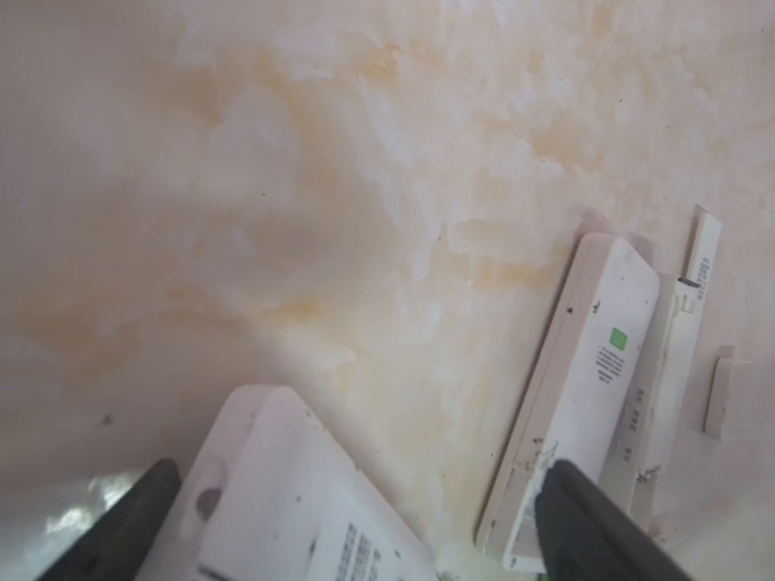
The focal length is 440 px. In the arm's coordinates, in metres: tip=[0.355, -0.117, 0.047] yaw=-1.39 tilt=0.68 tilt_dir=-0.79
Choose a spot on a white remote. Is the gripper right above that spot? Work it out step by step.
White remote: at (291, 522)
Where the gripper would land: (278, 411)
Error right in the picture ≈ -0.014 m, after correcting for the viewing angle (in raw pixels, the point is right of the landing spot)
Error up in the picture ≈ -0.004 m
Picture right, in the arm's axes = (cos(yaw), sin(yaw)) = (cos(-1.39), sin(-1.39)) = (0.180, -0.984)
Picture up, in the arm's axes = (-sin(yaw), cos(yaw)) = (0.984, 0.180)
Move = error right × picture right + error up × picture up = -0.014 × (0.180, -0.984) + (-0.004) × (0.984, 0.180) = (-0.006, 0.013) m
Goal = tip + move = (0.355, -0.117) + (-0.006, 0.013) = (0.349, -0.104) m
Distance to move = √((-0.006)² + 0.013²) = 0.014 m
Lined up (within 0.02 m)? 0.014 < 0.02, so yes
